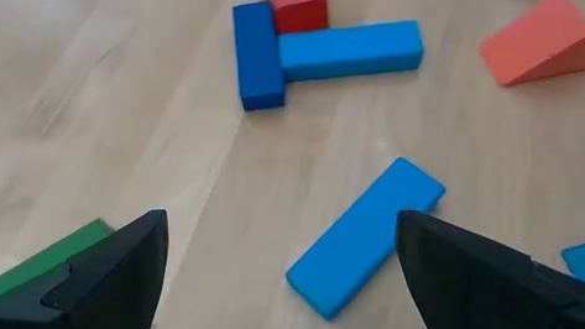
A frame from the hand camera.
If the gripper must avoid moving toward the blue bar at 362,235, should it shift left or right in the camera image?
left

In the camera image, does the orange wedge at 546,40 fail to be on the gripper's left?
yes

After a 90-degree counterclockwise rotation of the image, is the orange wedge at 546,40 positioned above or below the red cube at 296,0?
above

In an image editor, if I drag the blue bar at 362,235 horizontally until it overlaps the gripper, which direction, left or right, do I drag?
left

